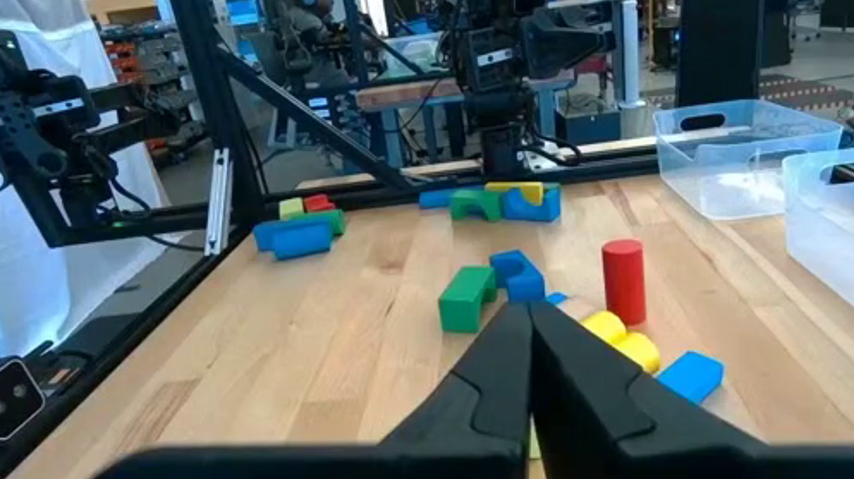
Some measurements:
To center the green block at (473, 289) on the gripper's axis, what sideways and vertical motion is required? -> left by 0.6 cm / down by 13.9 cm
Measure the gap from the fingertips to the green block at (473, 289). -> approximately 33.9 cm
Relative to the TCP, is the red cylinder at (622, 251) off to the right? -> yes
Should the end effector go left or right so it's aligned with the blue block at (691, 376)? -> right
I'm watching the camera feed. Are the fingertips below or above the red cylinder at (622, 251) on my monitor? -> below
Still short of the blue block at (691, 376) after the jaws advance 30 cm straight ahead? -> no
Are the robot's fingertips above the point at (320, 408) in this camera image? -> yes
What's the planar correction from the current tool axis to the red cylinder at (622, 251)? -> right by 10.1 cm / down by 9.3 cm
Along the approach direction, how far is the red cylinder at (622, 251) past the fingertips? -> approximately 27.5 cm
